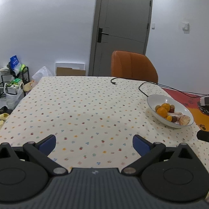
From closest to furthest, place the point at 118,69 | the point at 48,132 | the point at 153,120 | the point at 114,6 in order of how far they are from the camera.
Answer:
1. the point at 48,132
2. the point at 153,120
3. the point at 118,69
4. the point at 114,6

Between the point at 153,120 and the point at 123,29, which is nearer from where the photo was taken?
the point at 153,120

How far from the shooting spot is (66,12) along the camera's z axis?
129.3 centimetres

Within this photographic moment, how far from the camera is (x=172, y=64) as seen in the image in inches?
47.15

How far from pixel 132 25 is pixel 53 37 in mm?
1217

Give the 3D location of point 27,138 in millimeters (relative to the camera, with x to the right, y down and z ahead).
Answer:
(-186, 83, 237)

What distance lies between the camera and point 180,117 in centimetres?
38.7

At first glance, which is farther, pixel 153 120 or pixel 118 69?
pixel 118 69

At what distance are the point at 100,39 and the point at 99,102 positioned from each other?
152.1 centimetres

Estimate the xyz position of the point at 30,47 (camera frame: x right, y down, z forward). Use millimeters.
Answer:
(-1128, -901, 1446)

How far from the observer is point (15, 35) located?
126.0 cm

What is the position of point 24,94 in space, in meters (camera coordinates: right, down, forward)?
(-1.219, -0.157, 1.524)

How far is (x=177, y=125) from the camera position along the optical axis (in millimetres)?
320

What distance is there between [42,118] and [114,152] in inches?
8.78

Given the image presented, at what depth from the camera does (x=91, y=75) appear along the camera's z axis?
187.4cm

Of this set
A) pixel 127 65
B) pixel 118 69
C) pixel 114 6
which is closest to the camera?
pixel 118 69

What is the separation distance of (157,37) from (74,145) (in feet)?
5.91

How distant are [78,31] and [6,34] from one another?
123.7 centimetres

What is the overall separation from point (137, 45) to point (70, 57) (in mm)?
1085

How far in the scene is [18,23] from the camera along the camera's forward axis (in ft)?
3.83

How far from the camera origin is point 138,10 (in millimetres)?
1405

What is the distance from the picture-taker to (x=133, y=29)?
5.187 feet

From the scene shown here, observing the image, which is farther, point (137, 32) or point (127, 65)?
point (137, 32)
